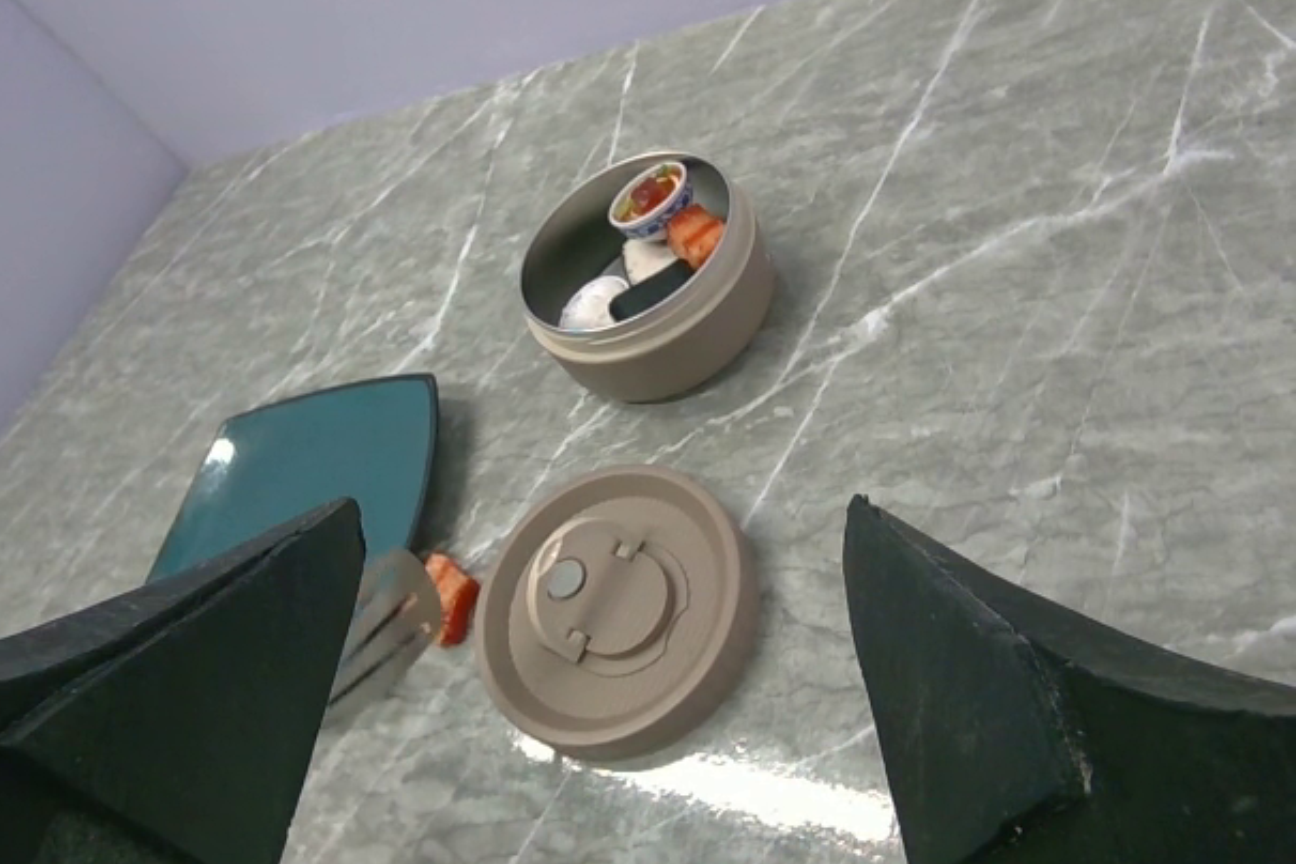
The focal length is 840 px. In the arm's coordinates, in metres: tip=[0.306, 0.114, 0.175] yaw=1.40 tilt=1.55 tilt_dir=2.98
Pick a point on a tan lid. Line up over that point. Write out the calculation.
Tan lid: at (619, 604)
Spot straight below the gripper: (856, 767)
Error right in the picture ≈ -0.076 m
Error up in the picture ≈ 0.065 m
Picture right, in the arm's axes = (cos(yaw), sin(yaw)) = (cos(1.40), sin(1.40)) = (0.170, 0.985)
Picture up, in the arm's axes = (-sin(yaw), cos(yaw)) = (-0.985, 0.170)
Move = error right × picture right + error up × picture up = -0.076 × (0.170, 0.985) + 0.065 × (-0.985, 0.170) = (-0.077, -0.064) m
Target = tip + move = (0.306, 0.114) + (-0.077, -0.064) = (0.229, 0.050) m
Length of the move = √((-0.077)² + (-0.064)²) = 0.100 m
Lined up already (within 0.02 m)? 0.100 ≥ 0.02, so no
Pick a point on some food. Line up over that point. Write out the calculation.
Food: at (693, 229)
Spot straight below the gripper: (856, 767)
Error right in the picture ≈ -0.022 m
Error up in the picture ≈ 0.215 m
Picture right, in the arm's axes = (cos(yaw), sin(yaw)) = (cos(1.40), sin(1.40)) = (0.170, 0.985)
Picture up, in the arm's axes = (-sin(yaw), cos(yaw)) = (-0.985, 0.170)
Move = error right × picture right + error up × picture up = -0.022 × (0.170, 0.985) + 0.215 × (-0.985, 0.170) = (-0.216, 0.015) m
Target = tip + move = (0.306, 0.114) + (-0.216, 0.015) = (0.090, 0.129) m
Length of the move = √((-0.216)² + 0.015²) = 0.217 m
Lined up already (within 0.02 m)? 0.217 ≥ 0.02, so no
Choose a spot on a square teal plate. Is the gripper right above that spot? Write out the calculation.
Square teal plate: at (358, 441)
Spot straight below the gripper: (856, 767)
Error right in the picture ≈ -0.233 m
Error up in the picture ≈ 0.189 m
Picture right, in the arm's axes = (cos(yaw), sin(yaw)) = (cos(1.40), sin(1.40)) = (0.170, 0.985)
Picture up, in the arm's axes = (-sin(yaw), cos(yaw)) = (-0.985, 0.170)
Move = error right × picture right + error up × picture up = -0.233 × (0.170, 0.985) + 0.189 × (-0.985, 0.170) = (-0.226, -0.197) m
Target = tip + move = (0.306, 0.114) + (-0.226, -0.197) = (0.080, -0.083) m
Length of the move = √((-0.226)² + (-0.197)²) = 0.300 m
Lined up (within 0.02 m)? 0.300 ≥ 0.02, so no
